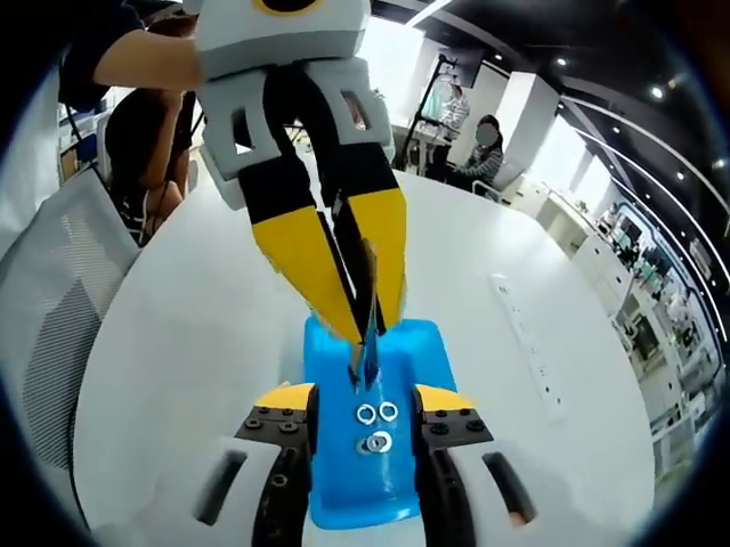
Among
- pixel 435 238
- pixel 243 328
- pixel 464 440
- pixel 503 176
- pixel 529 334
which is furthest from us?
pixel 503 176

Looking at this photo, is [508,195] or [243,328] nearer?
[243,328]

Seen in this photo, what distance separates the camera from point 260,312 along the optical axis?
238 millimetres

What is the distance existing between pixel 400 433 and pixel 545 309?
40.3 cm

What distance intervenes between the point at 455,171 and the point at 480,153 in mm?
300

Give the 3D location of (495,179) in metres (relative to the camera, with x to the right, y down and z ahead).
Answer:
(1.143, -0.880, 1.789)

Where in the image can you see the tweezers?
(370, 359)

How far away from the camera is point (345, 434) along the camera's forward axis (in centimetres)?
17.3

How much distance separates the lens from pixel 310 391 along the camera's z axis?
0.312 feet

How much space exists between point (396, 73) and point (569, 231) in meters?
3.300

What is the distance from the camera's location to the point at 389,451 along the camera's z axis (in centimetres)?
16.9

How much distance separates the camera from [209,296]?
230mm

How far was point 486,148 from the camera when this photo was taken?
5.510 feet

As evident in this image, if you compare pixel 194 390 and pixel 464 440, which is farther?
pixel 194 390

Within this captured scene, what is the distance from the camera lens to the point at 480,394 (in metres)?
0.232

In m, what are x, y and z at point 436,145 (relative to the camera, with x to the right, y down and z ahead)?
(0.673, -1.291, 2.009)

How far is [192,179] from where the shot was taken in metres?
0.799

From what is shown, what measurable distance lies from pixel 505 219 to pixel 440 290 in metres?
0.551
